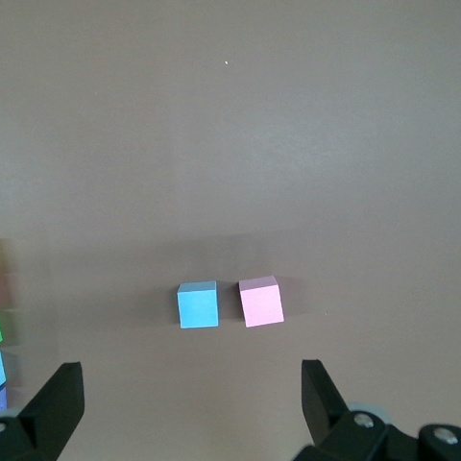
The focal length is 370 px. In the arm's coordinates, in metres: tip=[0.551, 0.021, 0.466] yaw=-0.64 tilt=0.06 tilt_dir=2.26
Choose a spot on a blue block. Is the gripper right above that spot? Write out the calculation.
Blue block: at (197, 297)
Going straight down, the gripper lands at: (225, 238)
Error right in the picture ≈ -0.043 m
Error up in the picture ≈ -0.086 m
Picture right, in the arm's axes = (cos(yaw), sin(yaw)) = (cos(-0.64), sin(-0.64)) = (0.802, -0.597)
Picture up, in the arm's axes = (-sin(yaw), cos(yaw)) = (0.597, 0.802)
Move = error right × picture right + error up × picture up = -0.043 × (0.802, -0.597) + (-0.086) × (0.597, 0.802) = (-0.086, -0.043) m
Target = tip + move = (0.551, 0.021) + (-0.086, -0.043) = (0.465, -0.022) m
Length of the move = √((-0.086)² + (-0.043)²) = 0.096 m
Lined up (within 0.02 m)? 0.096 ≥ 0.02, so no
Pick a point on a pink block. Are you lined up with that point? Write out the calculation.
Pink block: at (260, 298)
Going straight down, the gripper lands at: (225, 238)
Error right in the picture ≈ 0.056 m
Error up in the picture ≈ -0.088 m
Picture right, in the arm's axes = (cos(yaw), sin(yaw)) = (cos(-0.64), sin(-0.64)) = (0.802, -0.597)
Picture up, in the arm's axes = (-sin(yaw), cos(yaw)) = (0.597, 0.802)
Move = error right × picture right + error up × picture up = 0.056 × (0.802, -0.597) + (-0.088) × (0.597, 0.802) = (-0.008, -0.104) m
Target = tip + move = (0.551, 0.021) + (-0.008, -0.104) = (0.543, -0.083) m
Length of the move = √((-0.008)² + (-0.104)²) = 0.104 m
Lined up (within 0.02 m)? 0.104 ≥ 0.02, so no
